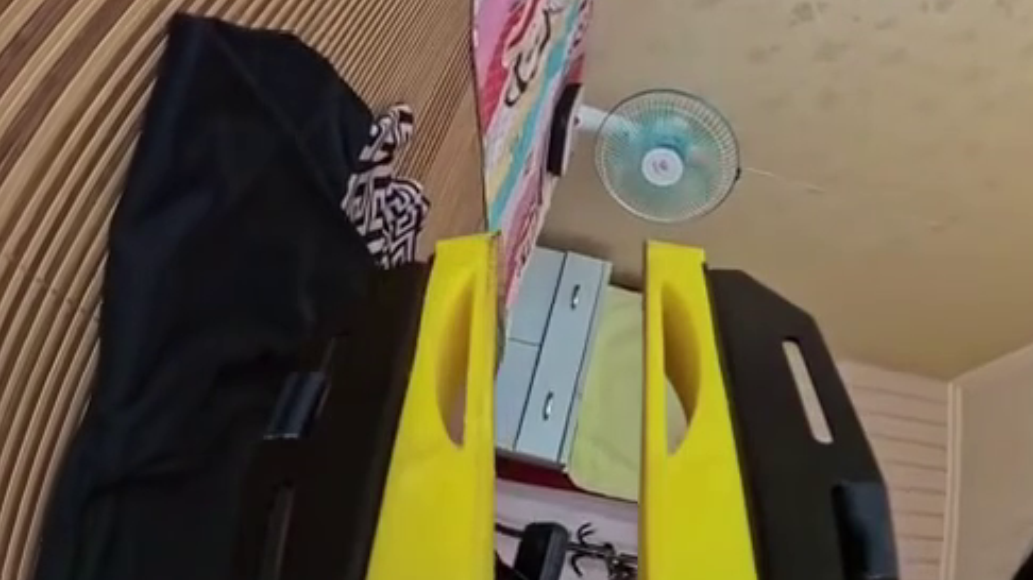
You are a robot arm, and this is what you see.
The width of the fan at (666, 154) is 0.35 m.
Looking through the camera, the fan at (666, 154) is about 1.44 m away.
